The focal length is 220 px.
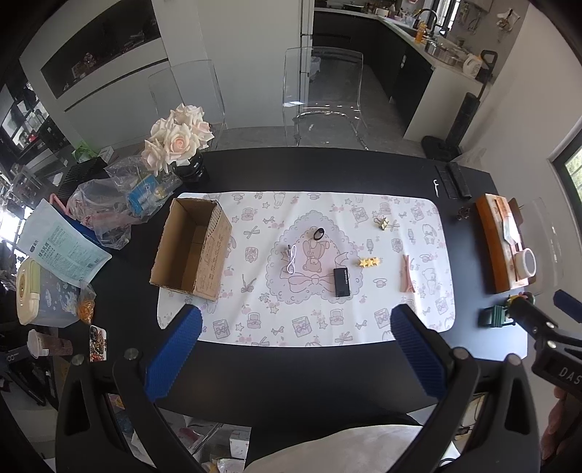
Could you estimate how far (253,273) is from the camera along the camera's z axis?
515 mm

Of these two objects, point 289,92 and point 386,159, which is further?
point 289,92

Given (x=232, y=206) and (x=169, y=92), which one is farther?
(x=169, y=92)

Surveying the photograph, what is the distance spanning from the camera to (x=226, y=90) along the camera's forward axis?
1.369 metres

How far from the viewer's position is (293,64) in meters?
1.051

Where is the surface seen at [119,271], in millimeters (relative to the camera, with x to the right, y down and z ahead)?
(-526, 94, 504)

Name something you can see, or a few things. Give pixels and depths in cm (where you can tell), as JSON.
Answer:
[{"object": "pink hair clip", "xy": [407, 274], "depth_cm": 51.5}, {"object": "black ring", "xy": [319, 233]}, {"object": "yellow star clip", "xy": [369, 262], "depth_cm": 52.5}, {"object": "gold binder clip", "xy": [383, 223], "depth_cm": 56.5}, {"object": "white cup", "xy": [525, 263]}, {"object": "dark vase", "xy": [192, 170], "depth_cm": 53.8}]

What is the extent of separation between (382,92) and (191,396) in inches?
114.02

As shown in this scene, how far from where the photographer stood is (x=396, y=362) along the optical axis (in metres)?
0.439

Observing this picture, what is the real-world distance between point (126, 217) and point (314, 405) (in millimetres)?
697

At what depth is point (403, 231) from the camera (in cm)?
56.2

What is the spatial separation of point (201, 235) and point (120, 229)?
0.958ft

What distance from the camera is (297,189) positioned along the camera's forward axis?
1.982 feet

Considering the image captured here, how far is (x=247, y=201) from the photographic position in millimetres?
586

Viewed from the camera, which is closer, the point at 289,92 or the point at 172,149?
the point at 172,149

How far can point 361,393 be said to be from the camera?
0.413 m

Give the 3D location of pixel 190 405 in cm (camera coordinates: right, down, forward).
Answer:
(-25.9, 40.3, 38.6)

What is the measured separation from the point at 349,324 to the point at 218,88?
1.692 meters
